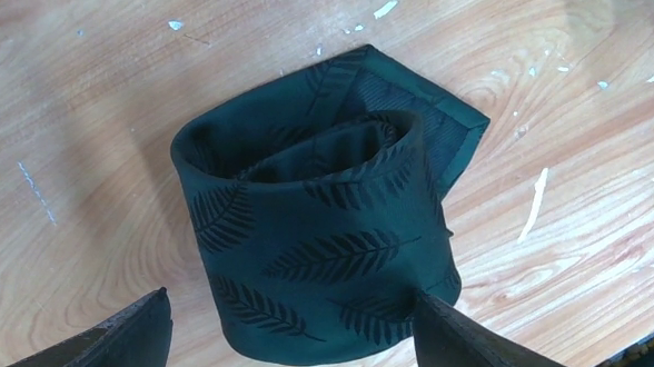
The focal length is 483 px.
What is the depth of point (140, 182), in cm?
16.5
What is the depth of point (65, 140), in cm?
15.5
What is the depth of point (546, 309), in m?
0.232
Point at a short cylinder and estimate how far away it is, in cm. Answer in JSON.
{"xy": [317, 240], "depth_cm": 12.8}
